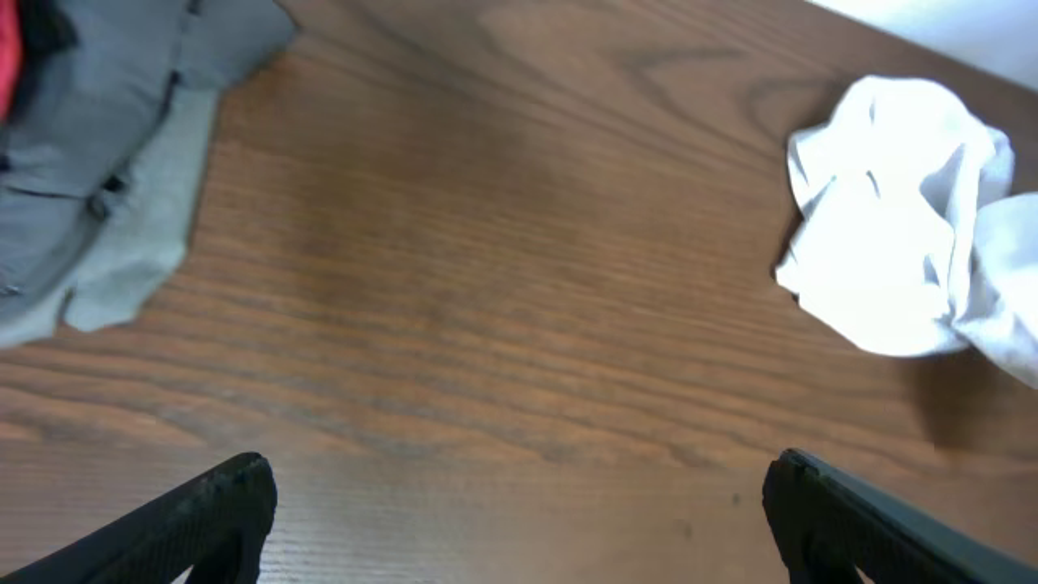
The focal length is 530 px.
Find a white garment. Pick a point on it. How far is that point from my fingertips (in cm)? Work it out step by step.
Where the fingertips would meet: pixel (517, 479), depth ≈ 9.5 cm
White garment: pixel (910, 265), depth ≈ 37.1 cm
Ahead = object depth − fingertip depth = 37.1 − 9.5 = 27.6 cm
Right of the fingertips ≈ 27.7 cm
Down from the fingertips ≈ -5.4 cm
Total distance = √(ahead² + right² + down²) = √(27.6² + 27.7² + (-5.4)²) = 39.5 cm
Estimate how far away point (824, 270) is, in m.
0.36
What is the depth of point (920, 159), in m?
0.38
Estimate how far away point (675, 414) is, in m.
0.31
